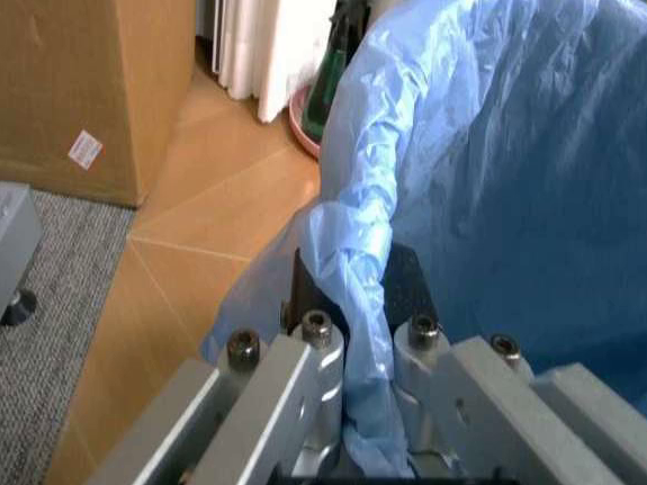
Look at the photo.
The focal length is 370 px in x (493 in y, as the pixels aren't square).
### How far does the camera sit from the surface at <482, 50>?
14.7 cm

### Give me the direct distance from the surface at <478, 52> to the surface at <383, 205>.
8.6 cm

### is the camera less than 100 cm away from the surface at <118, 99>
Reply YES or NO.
YES

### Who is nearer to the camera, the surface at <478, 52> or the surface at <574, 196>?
the surface at <478, 52>

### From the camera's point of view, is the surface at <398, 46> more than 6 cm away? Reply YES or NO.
YES

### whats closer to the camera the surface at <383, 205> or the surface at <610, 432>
the surface at <610, 432>

